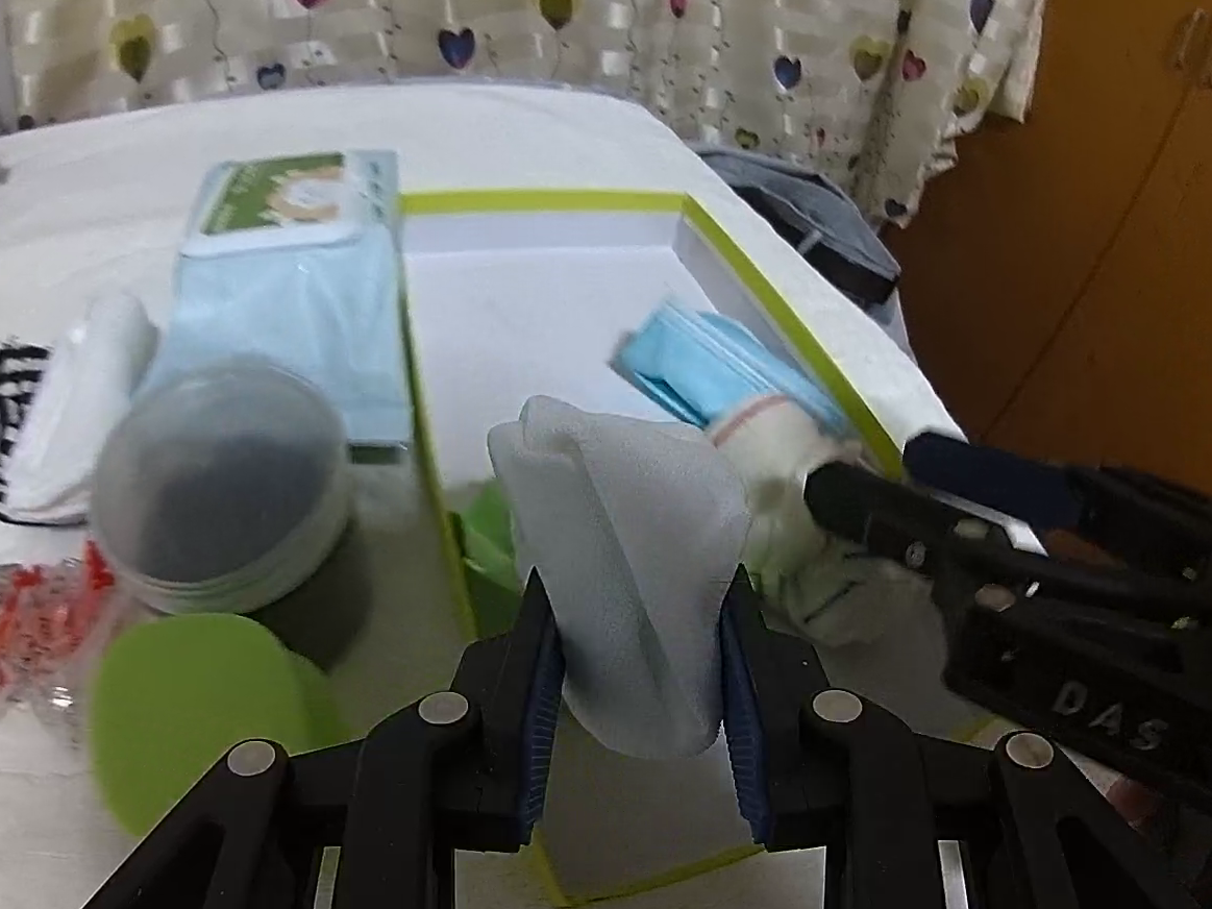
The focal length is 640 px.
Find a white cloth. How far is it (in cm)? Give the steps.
Pixel: (632, 517)
Edges: (548, 592), (744, 544)
Size in pixels = √((744 - 548)² + (592 - 544)²) = 202 px
Actual size ≈ 3.2 cm
Depth = focal length × actual size / size in pixels = 640 × 3.2 / 202 = 10.1 cm
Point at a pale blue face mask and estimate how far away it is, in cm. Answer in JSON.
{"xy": [700, 366], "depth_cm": 23.1}
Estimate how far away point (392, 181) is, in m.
0.240
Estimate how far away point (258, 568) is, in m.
0.113
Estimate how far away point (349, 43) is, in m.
0.574
